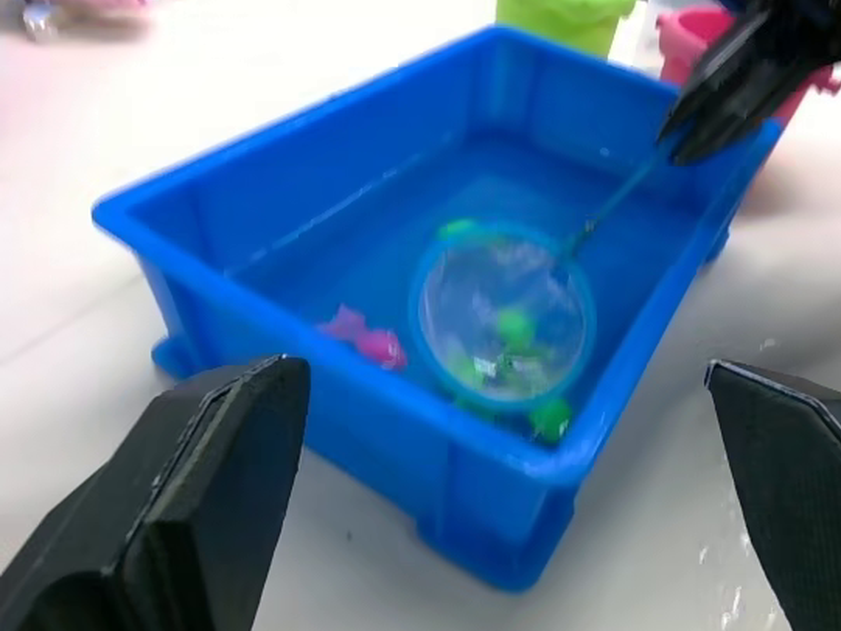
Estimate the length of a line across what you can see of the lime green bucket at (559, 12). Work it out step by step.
Physical size ≈ 10.0 cm
Endpoints: (496, 12), (630, 12)
Apparent size = 630 − 496 = 134 px
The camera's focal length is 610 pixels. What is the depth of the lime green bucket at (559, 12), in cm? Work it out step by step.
Distance = focal length × physical size / apparent size = 610 × 10.0 / 134 = 45.5 cm
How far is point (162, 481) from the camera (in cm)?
6.1
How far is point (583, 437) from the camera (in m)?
0.18
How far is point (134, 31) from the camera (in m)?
0.52
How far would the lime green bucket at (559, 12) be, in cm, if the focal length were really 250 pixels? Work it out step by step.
Distance = focal length × physical size / apparent size = 250 × 10.0 / 134 = 18.7 cm
